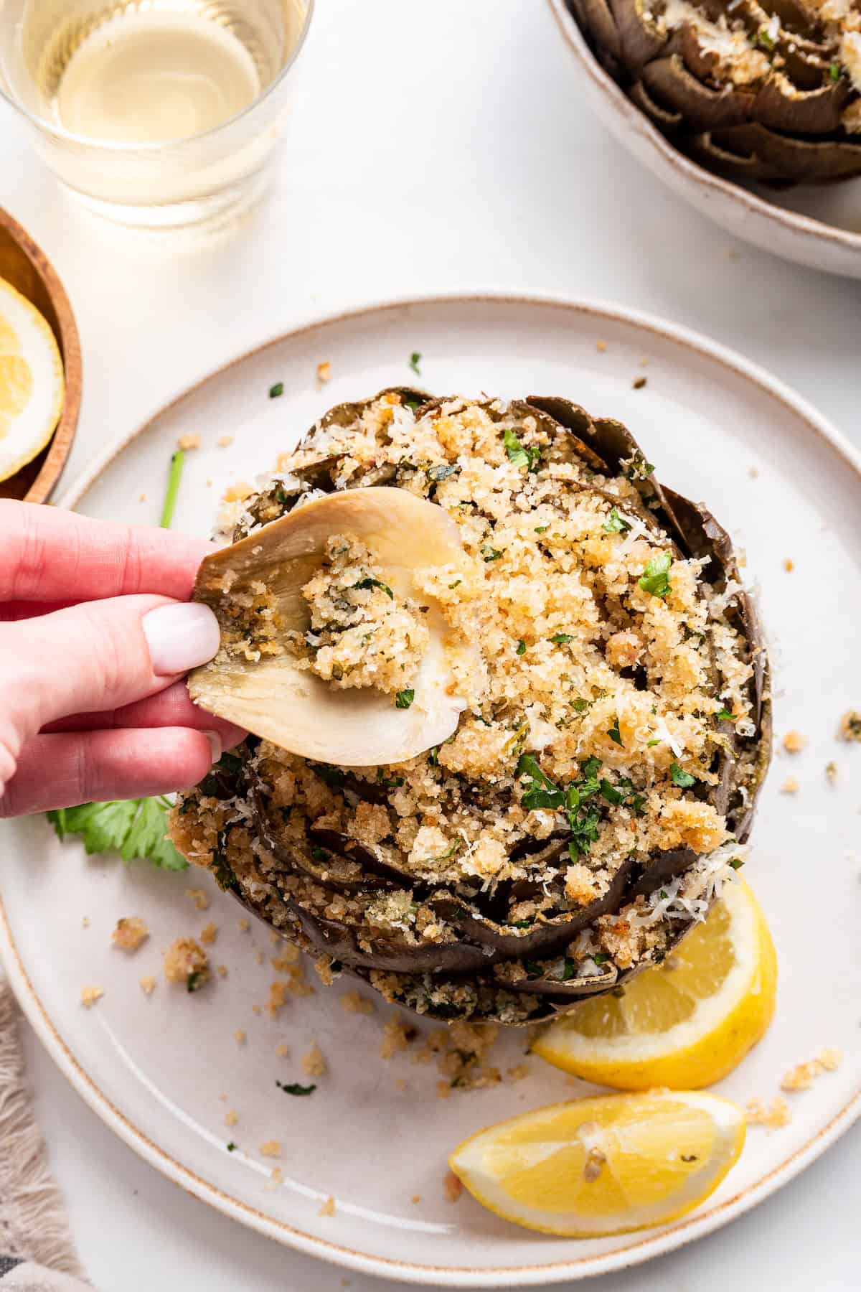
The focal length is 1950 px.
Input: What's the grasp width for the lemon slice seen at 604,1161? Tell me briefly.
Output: Close to 2.8 centimetres.
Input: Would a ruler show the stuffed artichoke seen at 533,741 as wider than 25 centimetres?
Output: no
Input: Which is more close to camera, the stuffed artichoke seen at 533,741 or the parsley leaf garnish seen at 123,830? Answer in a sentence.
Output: That would be the stuffed artichoke.
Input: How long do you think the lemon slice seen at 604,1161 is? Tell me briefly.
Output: 5.9 centimetres.
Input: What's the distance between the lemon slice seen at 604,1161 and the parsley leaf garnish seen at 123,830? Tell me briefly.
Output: approx 12.7 centimetres
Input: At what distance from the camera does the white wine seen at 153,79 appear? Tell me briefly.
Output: About 46.6 centimetres.
